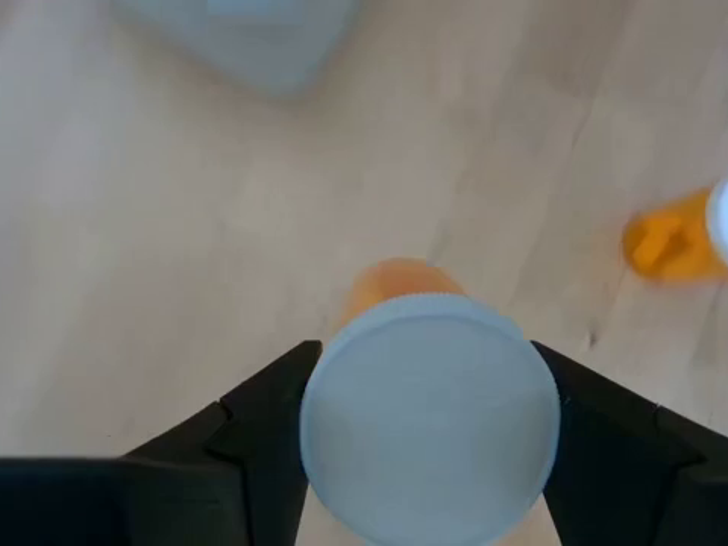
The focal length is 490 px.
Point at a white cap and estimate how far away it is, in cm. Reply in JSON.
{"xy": [429, 416], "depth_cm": 8.4}
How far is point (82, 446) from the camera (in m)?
0.22
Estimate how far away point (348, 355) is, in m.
0.08
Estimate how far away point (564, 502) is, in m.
0.08
